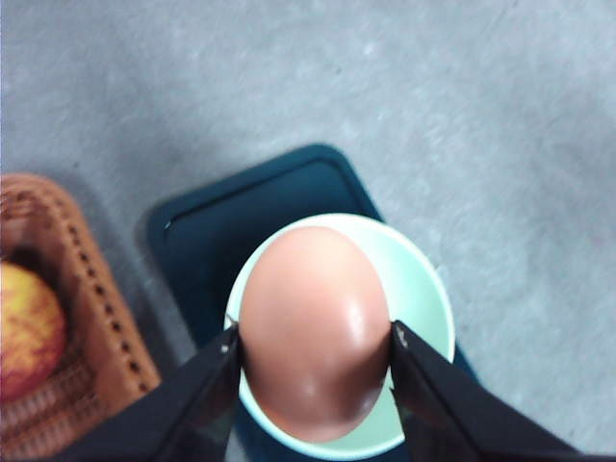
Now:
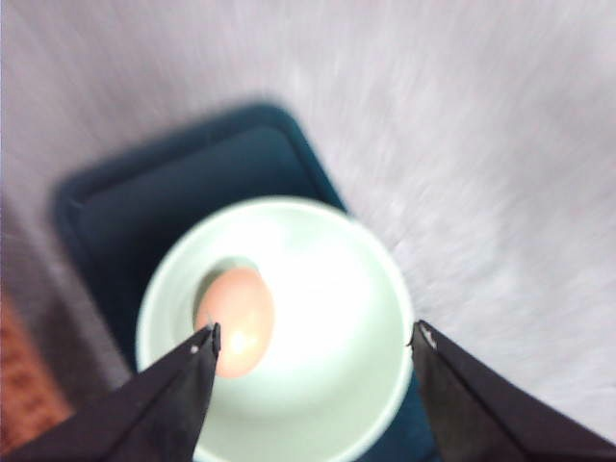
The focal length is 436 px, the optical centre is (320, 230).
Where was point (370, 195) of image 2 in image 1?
[411, 224]
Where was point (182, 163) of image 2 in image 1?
[253, 194]
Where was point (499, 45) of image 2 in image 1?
[521, 96]
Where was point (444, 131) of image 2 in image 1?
[475, 169]
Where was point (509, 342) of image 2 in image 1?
[543, 359]
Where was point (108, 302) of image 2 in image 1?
[192, 310]
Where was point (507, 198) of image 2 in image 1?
[535, 229]
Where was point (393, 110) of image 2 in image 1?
[429, 151]
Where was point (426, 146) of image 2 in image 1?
[460, 182]
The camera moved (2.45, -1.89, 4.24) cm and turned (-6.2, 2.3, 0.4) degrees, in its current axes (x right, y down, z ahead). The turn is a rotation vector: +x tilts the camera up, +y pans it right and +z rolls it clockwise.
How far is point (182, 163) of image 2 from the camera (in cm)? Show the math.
In image 1: (253, 194)
Lens distortion: small
With the camera's turn undone = (253, 194) rotated by (6.2, -2.3, -0.4) degrees = (233, 146)
Disparity in x = 233 − 182 = 51 px
Pixels from centre = 233 − 320 = -87 px
Depth = (focal length × move right − pixels from centre × move ahead) ÷ disparity = (436 × 2.45 − (-87) × 4.24) ÷ 51 = (1068.2 − (-368.88)) ÷ 51 = 1437.08 ÷ 51 = 28.2 cm
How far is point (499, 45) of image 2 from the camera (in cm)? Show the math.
In image 1: (521, 96)
Lens distortion: small
With the camera's turn undone = (521, 96) rotated by (6.2, -2.3, -0.4) degrees = (507, 44)
Disparity in x = 507 − 499 = 8 px, too small to triangulate
Depth by eye ≈ 37.3 cm
